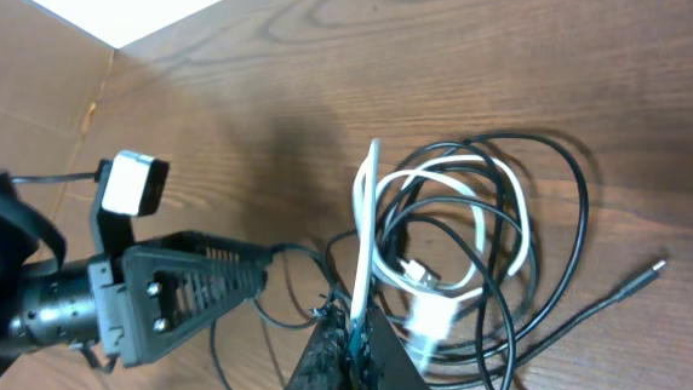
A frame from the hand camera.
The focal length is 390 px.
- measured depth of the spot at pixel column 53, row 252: 0.26 m
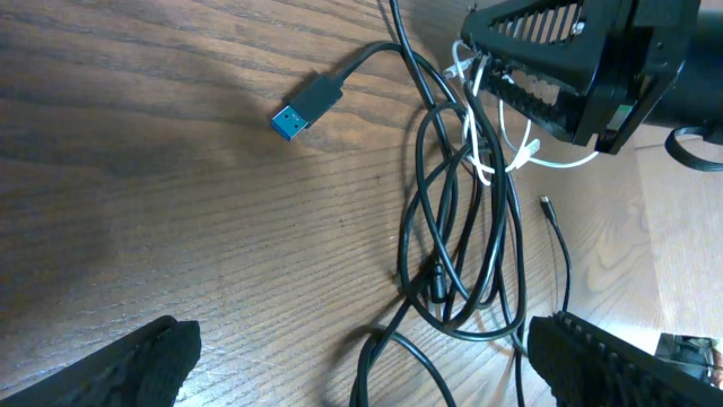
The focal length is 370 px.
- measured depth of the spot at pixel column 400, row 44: 0.24 m
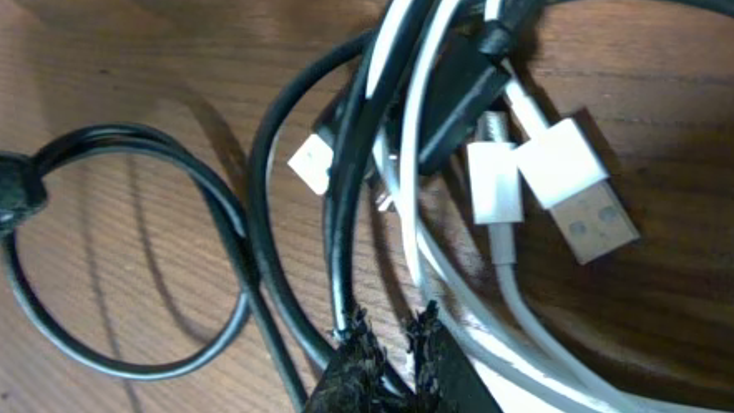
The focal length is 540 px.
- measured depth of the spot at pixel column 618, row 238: 0.10 m
